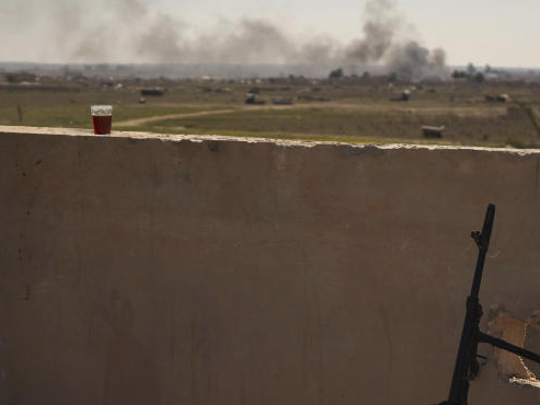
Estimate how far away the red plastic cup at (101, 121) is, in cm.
530.5
